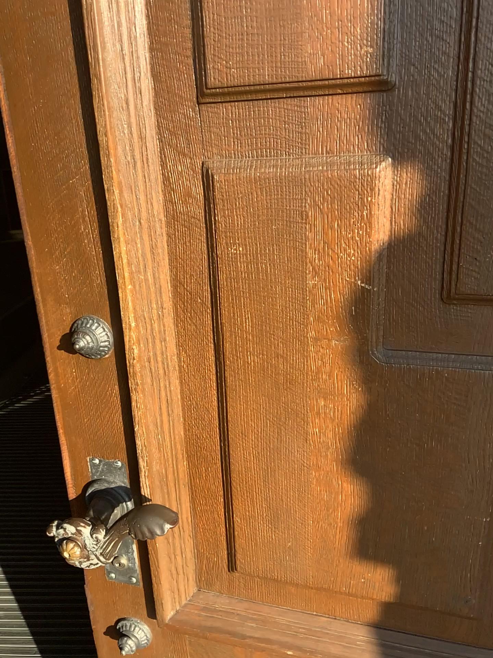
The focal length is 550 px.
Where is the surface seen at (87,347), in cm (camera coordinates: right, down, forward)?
(-21, 2, 73)

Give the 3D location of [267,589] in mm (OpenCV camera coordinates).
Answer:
(30, 377, 798)

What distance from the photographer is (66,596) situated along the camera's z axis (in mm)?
1861

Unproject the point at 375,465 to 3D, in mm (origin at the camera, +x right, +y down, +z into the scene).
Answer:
(157, 166, 669)

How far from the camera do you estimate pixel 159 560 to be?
82 centimetres

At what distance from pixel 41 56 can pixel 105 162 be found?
0.14 metres

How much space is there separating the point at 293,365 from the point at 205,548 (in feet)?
1.12

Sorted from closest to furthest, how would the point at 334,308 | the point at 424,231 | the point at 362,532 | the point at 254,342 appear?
the point at 424,231 → the point at 334,308 → the point at 254,342 → the point at 362,532

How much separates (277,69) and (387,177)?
6.2 inches

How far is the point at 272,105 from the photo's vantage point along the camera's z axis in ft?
1.88

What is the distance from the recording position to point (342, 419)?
0.66 meters

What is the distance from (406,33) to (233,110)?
185 millimetres

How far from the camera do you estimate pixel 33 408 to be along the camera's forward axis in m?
3.14

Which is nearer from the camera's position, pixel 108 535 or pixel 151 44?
pixel 151 44

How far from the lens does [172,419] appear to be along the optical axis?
29.6 inches

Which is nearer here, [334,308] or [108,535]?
[334,308]

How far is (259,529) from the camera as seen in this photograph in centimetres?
76

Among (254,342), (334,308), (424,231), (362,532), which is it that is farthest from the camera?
(362,532)

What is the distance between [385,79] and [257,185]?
17cm

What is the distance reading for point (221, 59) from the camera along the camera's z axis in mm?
562

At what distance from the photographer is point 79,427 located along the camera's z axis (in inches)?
31.2

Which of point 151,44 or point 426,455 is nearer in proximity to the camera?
point 151,44

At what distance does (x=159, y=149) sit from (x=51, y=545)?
194 centimetres
